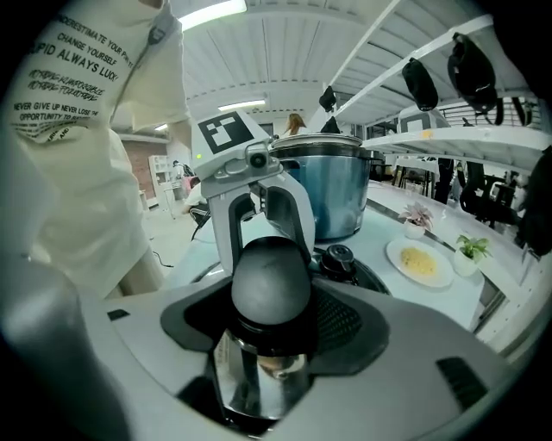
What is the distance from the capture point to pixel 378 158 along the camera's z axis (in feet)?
0.600

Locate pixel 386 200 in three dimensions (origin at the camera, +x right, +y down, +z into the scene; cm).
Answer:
(79.2, -11.7, 73.8)

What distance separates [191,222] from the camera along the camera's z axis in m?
2.344

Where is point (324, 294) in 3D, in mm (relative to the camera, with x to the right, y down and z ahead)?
(30, 46, 68)

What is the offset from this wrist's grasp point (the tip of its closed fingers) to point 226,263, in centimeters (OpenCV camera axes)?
(-3.8, -0.8, 1.0)

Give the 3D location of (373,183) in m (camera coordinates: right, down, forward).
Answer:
(1.101, -0.363, 1.199)

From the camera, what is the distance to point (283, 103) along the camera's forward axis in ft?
11.266

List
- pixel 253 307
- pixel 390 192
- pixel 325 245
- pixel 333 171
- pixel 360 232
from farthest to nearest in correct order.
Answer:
pixel 390 192 → pixel 360 232 → pixel 325 245 → pixel 333 171 → pixel 253 307

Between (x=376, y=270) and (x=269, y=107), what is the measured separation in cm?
513.9

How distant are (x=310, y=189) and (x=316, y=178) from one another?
19 mm

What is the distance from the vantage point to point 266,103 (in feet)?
11.032

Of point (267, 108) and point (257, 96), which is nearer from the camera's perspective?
point (257, 96)

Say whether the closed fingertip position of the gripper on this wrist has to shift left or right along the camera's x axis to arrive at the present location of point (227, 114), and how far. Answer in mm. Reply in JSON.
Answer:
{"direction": "left", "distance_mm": 51}

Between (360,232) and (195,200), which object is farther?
(195,200)

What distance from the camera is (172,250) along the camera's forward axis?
4.902ft

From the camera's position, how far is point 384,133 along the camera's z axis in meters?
3.652

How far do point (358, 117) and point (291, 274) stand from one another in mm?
1881

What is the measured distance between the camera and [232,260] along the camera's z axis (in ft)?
0.388

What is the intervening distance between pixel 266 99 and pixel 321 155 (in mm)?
4435

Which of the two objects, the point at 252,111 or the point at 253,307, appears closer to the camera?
the point at 253,307

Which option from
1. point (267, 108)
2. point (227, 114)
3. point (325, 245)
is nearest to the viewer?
point (227, 114)

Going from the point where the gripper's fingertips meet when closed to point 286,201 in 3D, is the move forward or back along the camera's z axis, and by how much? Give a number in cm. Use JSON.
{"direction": "forward", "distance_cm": 5.1}

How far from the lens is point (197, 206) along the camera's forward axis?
55.18 inches

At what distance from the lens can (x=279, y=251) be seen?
0.328 feet

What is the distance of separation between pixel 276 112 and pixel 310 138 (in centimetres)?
533.0

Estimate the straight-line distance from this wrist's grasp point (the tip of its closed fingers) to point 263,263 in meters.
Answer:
0.025

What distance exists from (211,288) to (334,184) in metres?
0.219
